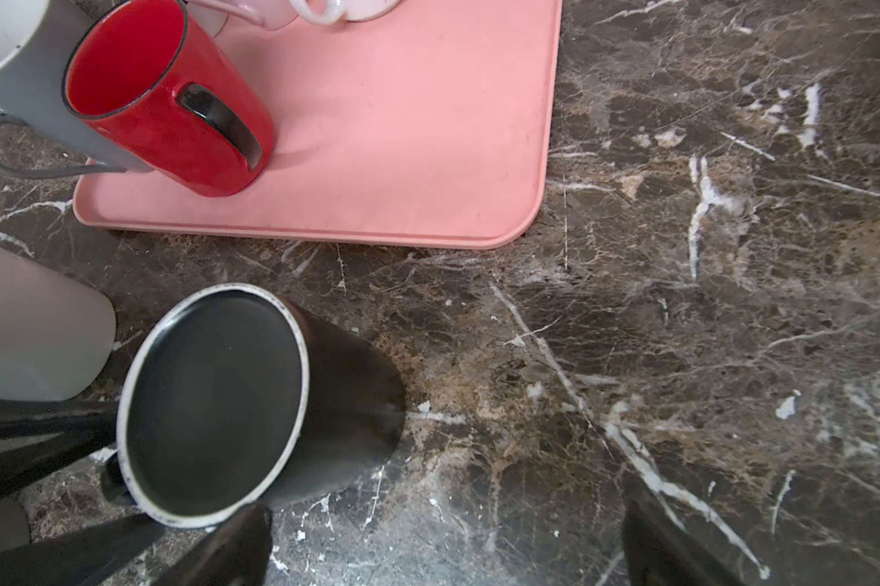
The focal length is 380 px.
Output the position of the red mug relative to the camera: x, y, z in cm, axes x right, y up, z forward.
[-13.2, 10.0, 20.7]
